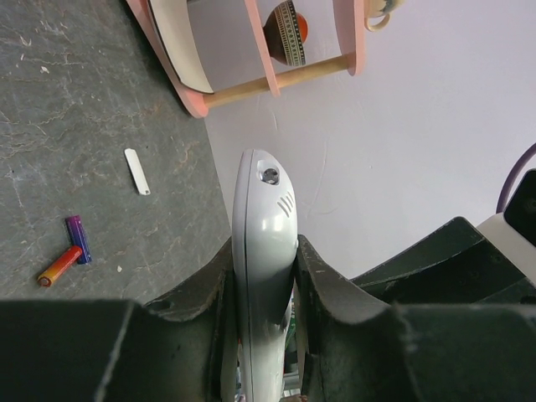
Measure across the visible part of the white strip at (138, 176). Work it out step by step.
Actual size ≈ 6.2 cm
Opposite edges: (128, 148), (145, 194)
Size in the image = √((145 - 128)² + (194 - 148)²) = 49 px
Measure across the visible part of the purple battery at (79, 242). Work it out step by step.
Actual size ≈ 4.3 cm
Opposite edges: (72, 216), (85, 263)
Size in the image = √((85 - 72)² + (263 - 216)²) = 49 px
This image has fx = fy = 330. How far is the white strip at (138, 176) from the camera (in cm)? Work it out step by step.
Distance from the camera = focal length · actual size / size in the image = 330 · 6.2 / 49 = 41.8 cm
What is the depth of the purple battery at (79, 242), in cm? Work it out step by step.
Distance from the camera = focal length · actual size / size in the image = 330 · 4.3 / 49 = 29.0 cm
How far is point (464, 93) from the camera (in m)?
0.759
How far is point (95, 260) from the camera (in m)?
0.308
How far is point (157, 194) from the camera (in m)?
0.463
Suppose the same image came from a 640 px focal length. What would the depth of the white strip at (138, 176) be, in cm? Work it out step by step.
Distance from the camera = focal length · actual size / size in the image = 640 · 6.2 / 49 = 81.0 cm
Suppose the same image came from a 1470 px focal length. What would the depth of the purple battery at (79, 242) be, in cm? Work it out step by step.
Distance from the camera = focal length · actual size / size in the image = 1470 · 4.3 / 49 = 129.0 cm
